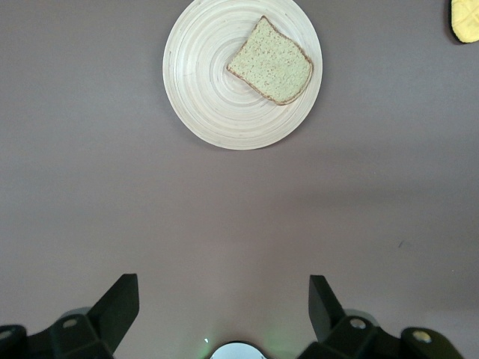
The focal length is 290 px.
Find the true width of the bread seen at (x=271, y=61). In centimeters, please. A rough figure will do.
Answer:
Side to side, the width of the bread seen at (x=271, y=61) is about 14 cm.
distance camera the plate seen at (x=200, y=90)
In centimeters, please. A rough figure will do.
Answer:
From the lens, the plate seen at (x=200, y=90) is about 58 cm away.
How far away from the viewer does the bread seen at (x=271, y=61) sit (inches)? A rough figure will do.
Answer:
Along the camera's viewing axis, the bread seen at (x=271, y=61) is 22 in out.
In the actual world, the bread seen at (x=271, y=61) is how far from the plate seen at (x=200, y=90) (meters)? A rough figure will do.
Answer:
In the real scene, the bread seen at (x=271, y=61) and the plate seen at (x=200, y=90) are separated by 0.15 m, point to point.
